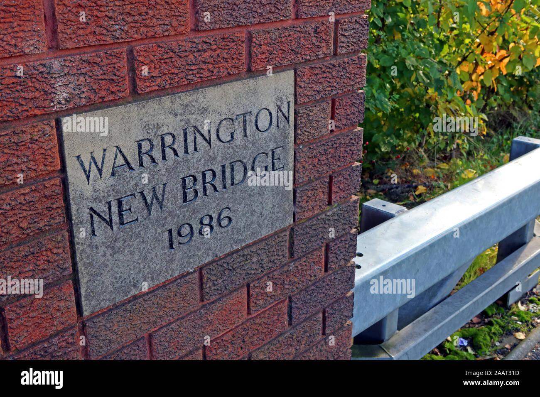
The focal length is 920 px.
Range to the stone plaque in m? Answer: Roughly 1.45 metres.
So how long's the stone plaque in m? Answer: close to 0.41 metres
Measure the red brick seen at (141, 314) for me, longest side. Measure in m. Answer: around 0.20 metres
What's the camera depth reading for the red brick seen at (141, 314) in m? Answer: Estimated at 1.48 metres.
